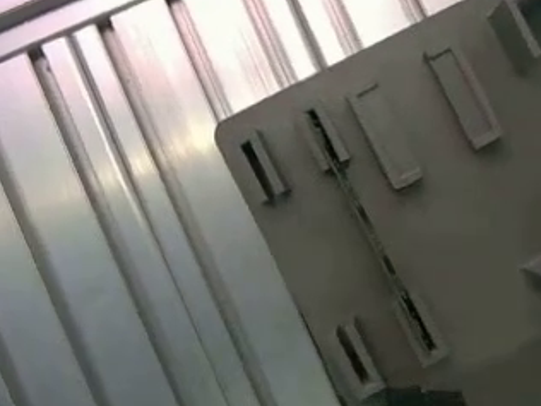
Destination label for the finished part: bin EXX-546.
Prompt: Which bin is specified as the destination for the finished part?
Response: The finished part should go to bin EXX-546.

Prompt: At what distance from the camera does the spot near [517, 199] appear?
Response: 34.7 cm.

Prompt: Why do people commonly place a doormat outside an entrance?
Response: People place a doormat there so that dirt and moisture can be wiped from shoes before entering.

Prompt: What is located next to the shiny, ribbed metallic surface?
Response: A grey panel with raised rectangular frames is next to the ribbed metallic surface.

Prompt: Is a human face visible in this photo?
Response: No, a human face is not visible in this photo.

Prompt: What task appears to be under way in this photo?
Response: The task cannot be determined from this view, as nothing is clearly being handled.

